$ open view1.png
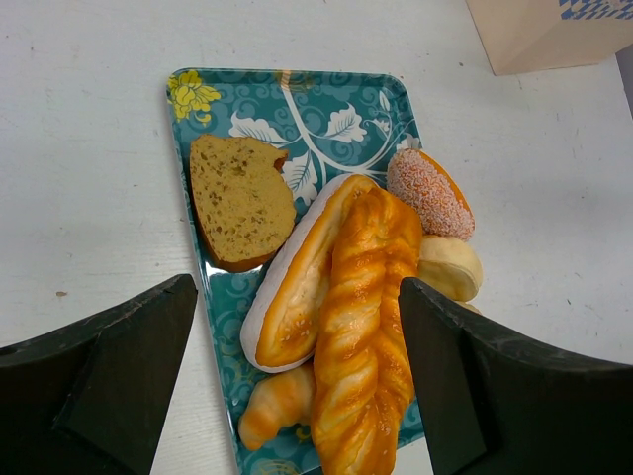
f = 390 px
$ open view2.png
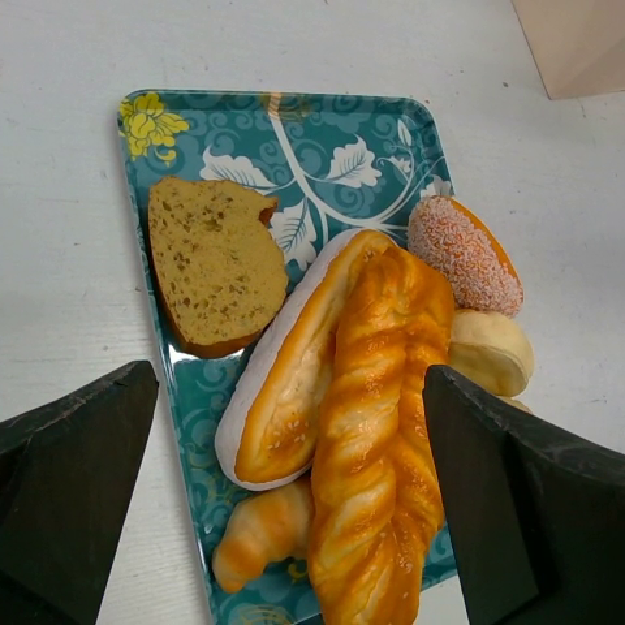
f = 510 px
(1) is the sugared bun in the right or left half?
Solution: Right.
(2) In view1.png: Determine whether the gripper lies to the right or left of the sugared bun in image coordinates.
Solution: Left.
